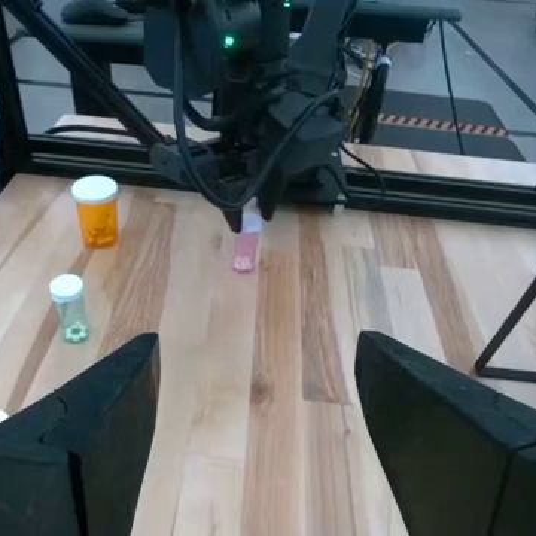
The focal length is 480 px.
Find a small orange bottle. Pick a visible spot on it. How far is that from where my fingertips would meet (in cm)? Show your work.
Where the fingertips would meet: pixel (262, 351), depth ≈ 10.9 cm
Small orange bottle: pixel (94, 188), depth ≈ 49.5 cm
Ahead = object depth − fingertip depth = 49.5 − 10.9 = 38.6 cm
Right of the fingertips ≈ -13.5 cm
Down from the fingertips ≈ -10.2 cm
Distance = √(ahead² + right² + down²) = √(38.6² + (-13.5)² + (-10.2)²) = 42.1 cm
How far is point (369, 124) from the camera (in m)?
1.267
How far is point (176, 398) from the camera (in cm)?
39.1
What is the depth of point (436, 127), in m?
2.749
